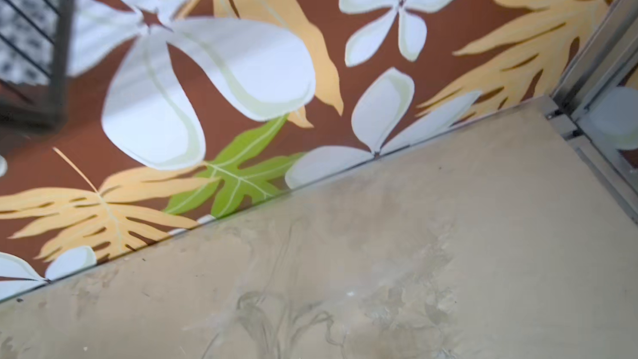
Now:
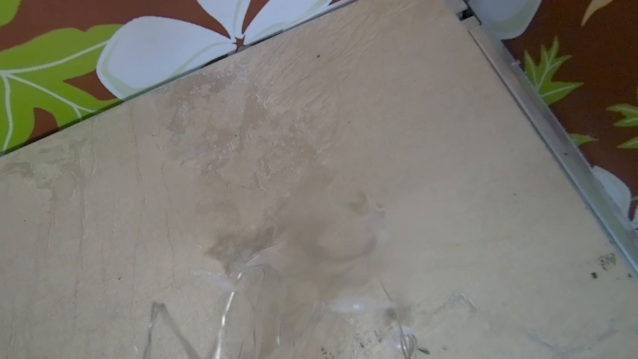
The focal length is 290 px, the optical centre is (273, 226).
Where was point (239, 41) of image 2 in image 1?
[377, 153]
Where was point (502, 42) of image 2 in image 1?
[619, 152]
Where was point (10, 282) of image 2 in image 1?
[223, 301]
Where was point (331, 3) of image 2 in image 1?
[450, 126]
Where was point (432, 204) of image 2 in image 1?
[540, 290]
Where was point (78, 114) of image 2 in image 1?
[264, 197]
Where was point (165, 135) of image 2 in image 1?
[324, 217]
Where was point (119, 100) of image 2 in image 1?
[290, 190]
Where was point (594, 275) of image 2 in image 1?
out of view
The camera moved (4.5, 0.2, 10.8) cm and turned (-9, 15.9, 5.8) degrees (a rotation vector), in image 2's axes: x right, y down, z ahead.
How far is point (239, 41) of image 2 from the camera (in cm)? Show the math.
Same point in image 1: (377, 153)
Lens distortion: small, but non-square pixels can throw off triangulation
Depth by eye ≈ 25.0 cm
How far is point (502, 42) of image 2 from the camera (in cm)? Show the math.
Same point in image 1: (619, 152)
Lens distortion: small, but non-square pixels can throw off triangulation
Depth by eye ≈ 28.5 cm
